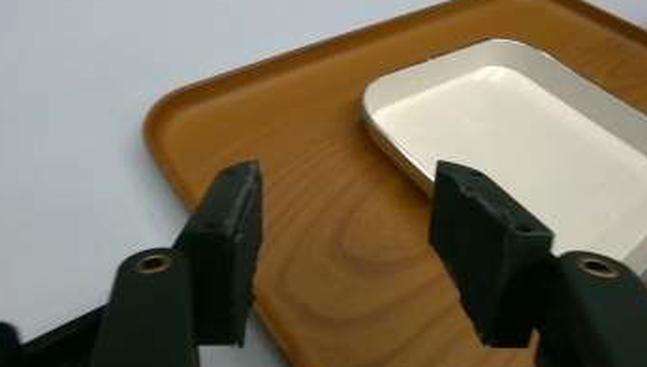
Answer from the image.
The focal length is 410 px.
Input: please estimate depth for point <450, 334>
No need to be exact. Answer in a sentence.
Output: The camera is separated from point <450, 334> by 6 inches.
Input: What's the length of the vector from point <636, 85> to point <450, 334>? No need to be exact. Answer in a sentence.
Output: The segment joining point <636, 85> and point <450, 334> has a length of 10 inches.
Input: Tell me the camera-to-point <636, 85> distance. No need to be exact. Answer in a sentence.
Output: The z-distance from the camera to point <636, 85> is 12 inches.
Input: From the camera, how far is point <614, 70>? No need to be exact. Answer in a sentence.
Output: Seen from the camera, point <614, 70> lies at a depth of 12 inches.
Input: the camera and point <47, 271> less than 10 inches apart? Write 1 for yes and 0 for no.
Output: 1
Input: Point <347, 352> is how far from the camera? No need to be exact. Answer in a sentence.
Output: From the lens, point <347, 352> is about 6 inches away.
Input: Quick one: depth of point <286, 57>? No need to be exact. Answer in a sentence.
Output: From the viewpoint of this photo, point <286, 57> is 10 inches away.
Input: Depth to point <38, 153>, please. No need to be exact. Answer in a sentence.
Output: The camera is separated from point <38, 153> by 8 inches.
